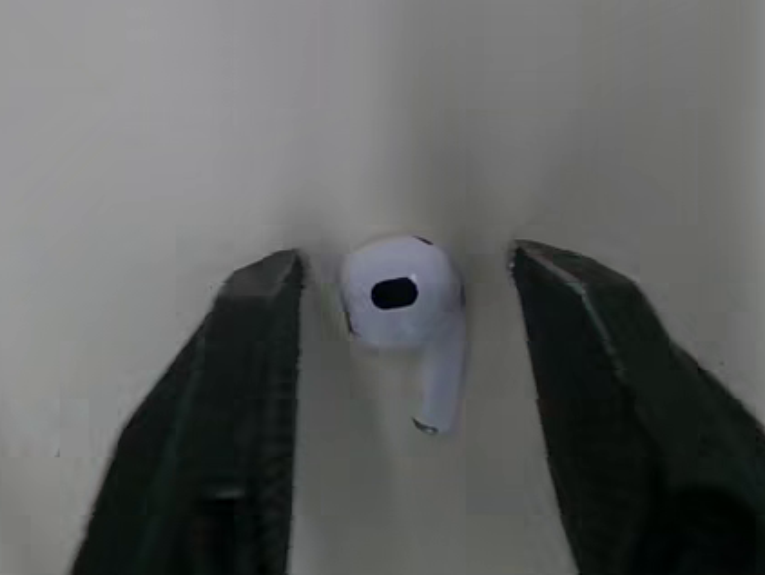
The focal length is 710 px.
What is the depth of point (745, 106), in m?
0.097
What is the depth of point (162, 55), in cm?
9.6
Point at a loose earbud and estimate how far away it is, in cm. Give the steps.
Pixel: (399, 302)
Endpoints: (361, 341), (465, 329)
Apparent size = √((465 - 361)² + (341 - 329)²) = 105 px
Physical size ≈ 1.5 cm
Depth = focal length × physical size / apparent size = 710 × 1.5 / 105 = 10.1 cm
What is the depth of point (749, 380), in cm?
10.5
